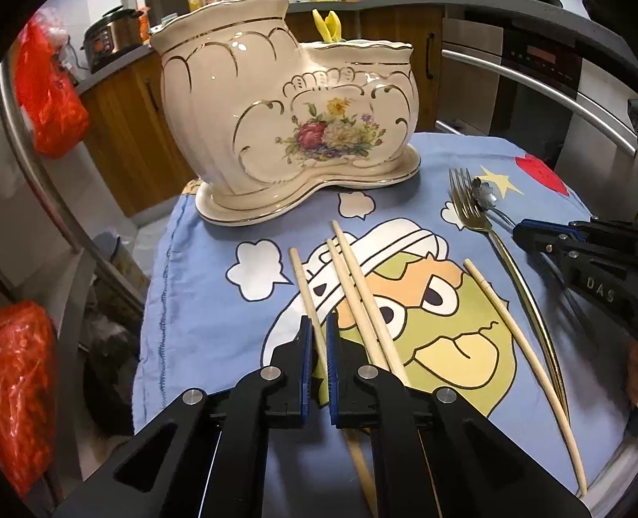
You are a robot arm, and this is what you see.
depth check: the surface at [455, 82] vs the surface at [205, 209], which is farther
That's the surface at [455, 82].
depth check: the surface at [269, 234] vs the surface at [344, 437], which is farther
That's the surface at [269, 234].
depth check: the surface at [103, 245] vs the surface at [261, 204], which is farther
That's the surface at [103, 245].
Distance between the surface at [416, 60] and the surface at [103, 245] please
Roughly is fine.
108 cm or so.
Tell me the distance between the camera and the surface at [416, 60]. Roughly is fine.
Looks like 54 cm.
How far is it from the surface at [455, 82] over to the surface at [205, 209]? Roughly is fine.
67 cm or so.
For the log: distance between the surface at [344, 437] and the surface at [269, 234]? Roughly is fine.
My estimate is 13 cm.
